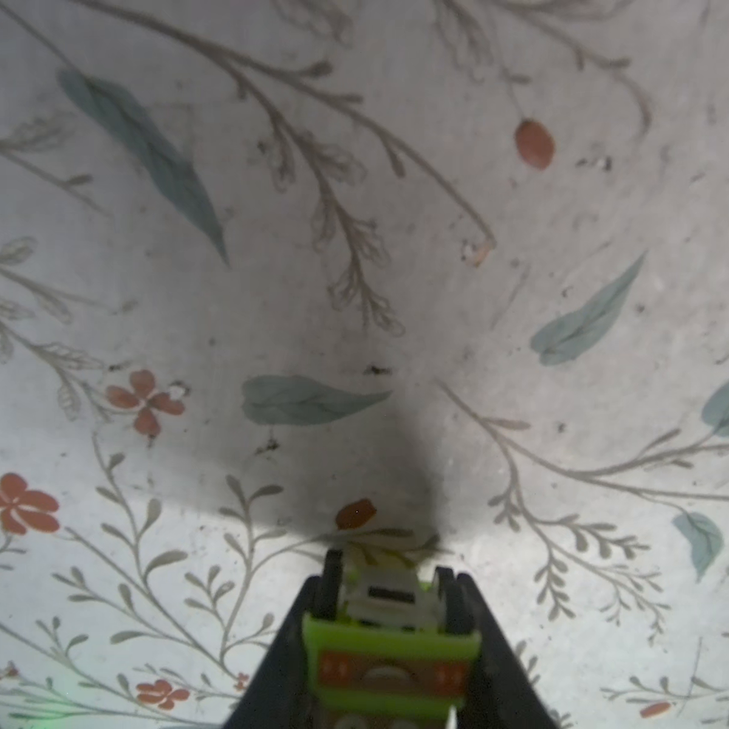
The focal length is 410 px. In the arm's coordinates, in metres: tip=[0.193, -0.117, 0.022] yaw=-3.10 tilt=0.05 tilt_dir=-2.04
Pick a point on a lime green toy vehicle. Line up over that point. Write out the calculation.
Lime green toy vehicle: at (389, 630)
Going straight down, the gripper lands at: (383, 601)
Gap right in the image ≈ 0.001 m
Gap up in the image ≈ 0.014 m (measured in the arm's xy plane; from this camera angle, the point appears below the landing spot)
Image right, in the arm's axes = (cos(yaw), sin(yaw)) = (cos(-3.10), sin(-3.10)) = (-0.999, -0.042)
Image up, in the arm's axes = (-sin(yaw), cos(yaw)) = (0.042, -0.999)
Move = gap right * image right + gap up * image up = 0.001 * (-0.999, -0.042) + 0.014 * (0.042, -0.999) = (0.000, -0.014) m
New position = tip + move = (0.193, -0.117) + (0.000, -0.014) = (0.193, -0.131) m
Distance to move = sqrt(0.000^2 + (-0.014)^2) = 0.014 m
Lined up to begin with (within 0.02 m)? 0.014 < 0.02, so yes
